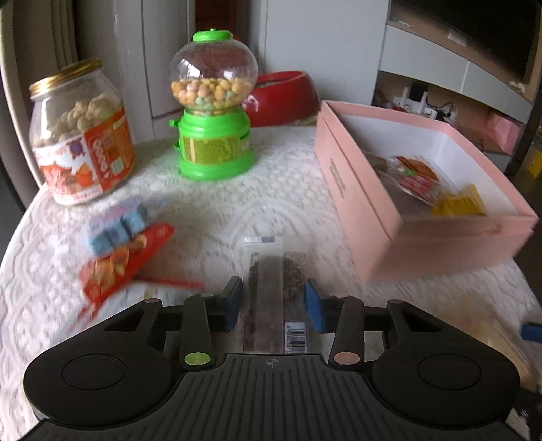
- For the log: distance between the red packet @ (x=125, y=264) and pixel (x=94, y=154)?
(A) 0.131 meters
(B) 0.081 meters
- A
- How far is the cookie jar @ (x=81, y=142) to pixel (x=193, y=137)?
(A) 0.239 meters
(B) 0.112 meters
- B
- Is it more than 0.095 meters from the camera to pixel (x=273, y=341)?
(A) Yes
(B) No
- A
